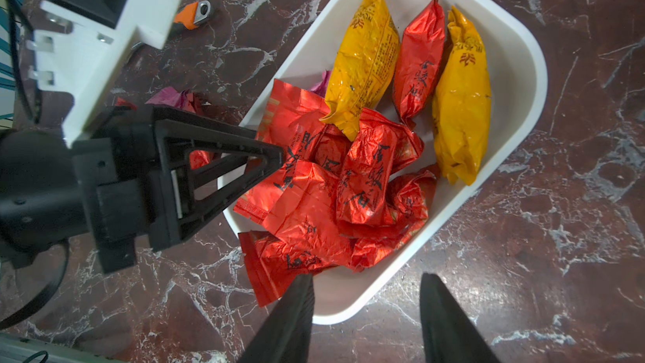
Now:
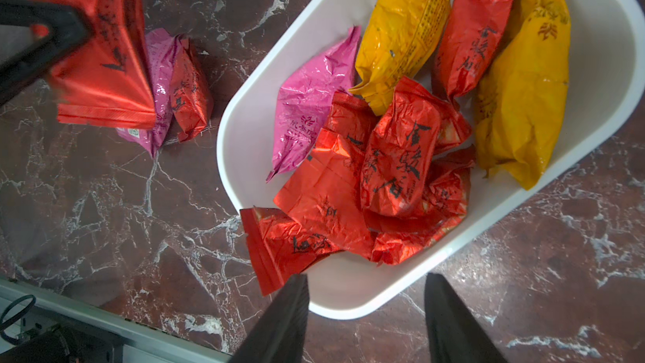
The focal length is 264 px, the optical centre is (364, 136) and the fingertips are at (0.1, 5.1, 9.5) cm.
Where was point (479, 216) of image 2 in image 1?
[435, 215]
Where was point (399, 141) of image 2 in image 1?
[368, 161]
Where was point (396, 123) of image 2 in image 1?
[364, 146]
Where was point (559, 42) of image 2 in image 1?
[478, 66]
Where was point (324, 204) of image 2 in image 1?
[305, 223]
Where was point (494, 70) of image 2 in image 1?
[437, 93]
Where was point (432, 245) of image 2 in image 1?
[402, 247]
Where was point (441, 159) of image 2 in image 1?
[407, 174]
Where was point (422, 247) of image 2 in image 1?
[392, 249]
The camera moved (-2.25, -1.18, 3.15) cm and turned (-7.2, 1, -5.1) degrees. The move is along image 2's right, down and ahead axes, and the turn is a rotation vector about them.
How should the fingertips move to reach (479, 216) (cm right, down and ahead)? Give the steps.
Same point in image 1: (435, 215)
Lens distortion: small
Without the rotation = (435, 215) rotated by (7.2, -1, 5.1) degrees = (422, 185)
Disparity in x = 422 - 479 = -57 px
Pixels from centre = 422 - 364 = 58 px
Depth = (focal length × move right - pixels from centre × move ahead) / disparity = (264 × (-2.25) - 58 × 3.15) / (-57) = (-594 - 182.7) / (-57) = -776.7 / (-57) = 13.6 cm
Right of the camera ≈ 5.9 cm
Down from the camera ≈ 3.9 cm
Offset = (right, down, depth) - fingertips = (5.9, 3.9, 13.6) - (0.1, 5.1, 9.5) = (5.8, -1.2, 4.1) cm
Would the fingertips close on that exact spot? no
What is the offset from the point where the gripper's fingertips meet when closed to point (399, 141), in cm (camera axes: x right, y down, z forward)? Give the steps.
Same point in image 1: (368, 161)
Lens distortion: small
Without the rotation = (368, 161) rotated by (7.2, -1, 5.1) degrees = (363, 128)
Disparity in x = 363 - 399 = -36 px
Pixels from centre = 363 - 364 = -1 px
Depth = (focal length × move right - pixels from centre × move ahead) / disparity = (264 × (-2.25) - (-1) × 3.15) / (-36) = (-594 - (-3.15)) / (-36) = -590.85 / (-36) = 16.4 cm
Right of the camera = (x - centre x) × depth / focal length = (399 - 364) × 16.4 / 264 = 2.2 cm
Down from the camera = (y - centre y) × depth / focal length = (141 - 136) × 16.4 / 264 = 0.3 cm
Offset = (right, down, depth) - fingertips = (2.2, 0.3, 16.4) - (0.1, 5.1, 9.5) = (2.1, -4.8, 6.9) cm
Would the fingertips close on that exact spot? no
